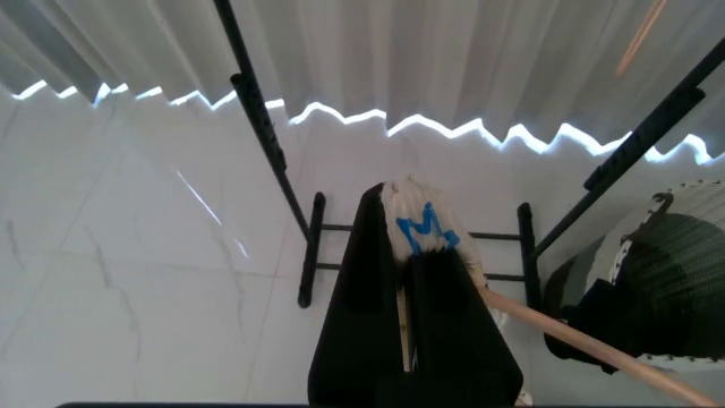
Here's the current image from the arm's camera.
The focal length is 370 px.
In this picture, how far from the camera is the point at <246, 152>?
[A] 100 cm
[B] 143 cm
B
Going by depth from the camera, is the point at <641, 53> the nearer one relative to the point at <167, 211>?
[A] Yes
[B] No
A
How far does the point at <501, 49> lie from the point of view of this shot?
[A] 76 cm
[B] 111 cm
B
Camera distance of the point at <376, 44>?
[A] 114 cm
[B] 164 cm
A
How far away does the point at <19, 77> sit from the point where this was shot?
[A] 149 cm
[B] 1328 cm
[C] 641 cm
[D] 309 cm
A
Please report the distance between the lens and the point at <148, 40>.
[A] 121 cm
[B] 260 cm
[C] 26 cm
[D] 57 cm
A
